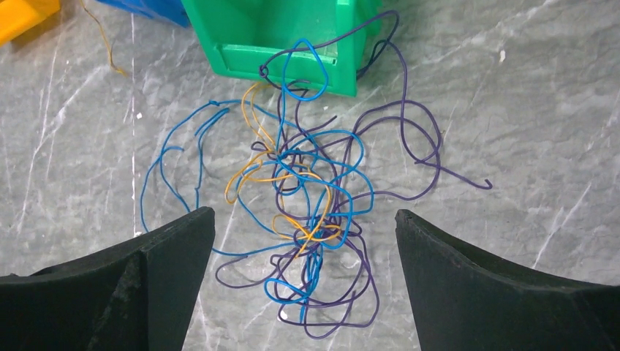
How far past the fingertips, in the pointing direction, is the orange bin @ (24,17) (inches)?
10.1 inches along the approach axis.
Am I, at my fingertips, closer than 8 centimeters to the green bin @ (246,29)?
nope
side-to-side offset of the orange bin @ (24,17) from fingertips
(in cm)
Just about 30.3 centimeters left.
